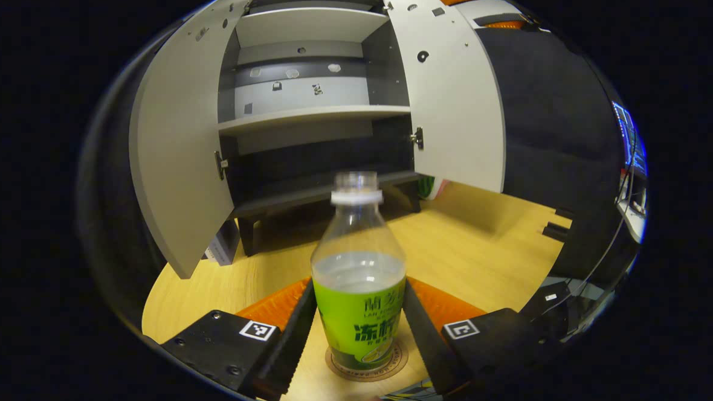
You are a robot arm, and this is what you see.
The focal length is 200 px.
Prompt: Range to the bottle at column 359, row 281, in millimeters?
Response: The depth is 100 millimeters.

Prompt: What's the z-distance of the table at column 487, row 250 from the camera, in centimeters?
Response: 32.8 centimeters.

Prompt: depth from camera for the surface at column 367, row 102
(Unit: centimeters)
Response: I'd say 64.3 centimeters.

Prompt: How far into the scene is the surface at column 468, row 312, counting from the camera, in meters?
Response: That's 0.077 meters.

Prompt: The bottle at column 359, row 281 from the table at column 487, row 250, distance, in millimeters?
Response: Best guess: 363 millimeters.

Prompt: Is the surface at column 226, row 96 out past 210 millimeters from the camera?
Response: yes

